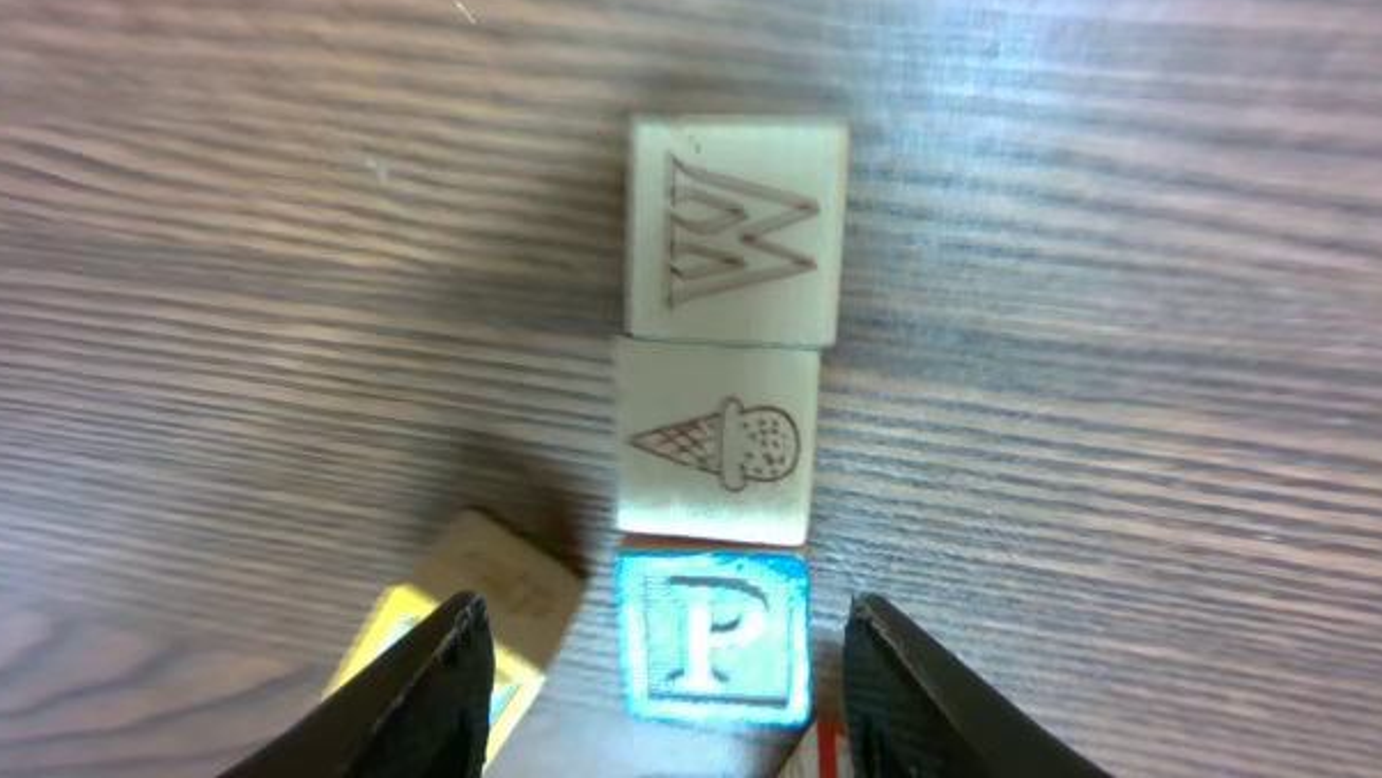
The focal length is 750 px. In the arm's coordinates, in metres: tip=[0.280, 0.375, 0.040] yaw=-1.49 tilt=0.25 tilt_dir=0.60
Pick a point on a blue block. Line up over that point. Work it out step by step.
Blue block: at (712, 604)
Spot straight below the gripper: (678, 563)
Error right in the picture ≈ 0.005 m
Error up in the picture ≈ -0.006 m
Picture right, in the arm's axes = (cos(yaw), sin(yaw)) = (cos(-1.49), sin(-1.49)) = (0.081, -0.997)
Picture up, in the arm's axes = (-sin(yaw), cos(yaw)) = (0.997, 0.081)
Move = error right × picture right + error up × picture up = 0.005 × (0.081, -0.997) + (-0.006) × (0.997, 0.081) = (-0.006, -0.005) m
Goal = tip + move = (0.280, 0.375) + (-0.006, -0.005) = (0.274, 0.370) m
Distance to move = √((-0.006)² + (-0.005)²) = 0.008 m
Lined up already (within 0.02 m)? 0.008 < 0.02, so yes
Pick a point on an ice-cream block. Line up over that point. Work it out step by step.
Ice-cream block: at (719, 402)
Spot straight below the gripper: (678, 563)
Error right in the picture ≈ 0.005 m
Error up in the picture ≈ 0.026 m
Picture right, in the arm's axes = (cos(yaw), sin(yaw)) = (cos(-1.49), sin(-1.49)) = (0.081, -0.997)
Picture up, in the arm's axes = (-sin(yaw), cos(yaw)) = (0.997, 0.081)
Move = error right × picture right + error up × picture up = 0.005 × (0.081, -0.997) + 0.026 × (0.997, 0.081) = (0.026, -0.003) m
Goal = tip + move = (0.280, 0.375) + (0.026, -0.003) = (0.306, 0.372) m
Distance to move = √(0.026² + (-0.003)²) = 0.026 m
Lined up already (within 0.02 m)? 0.026 ≥ 0.02, so no
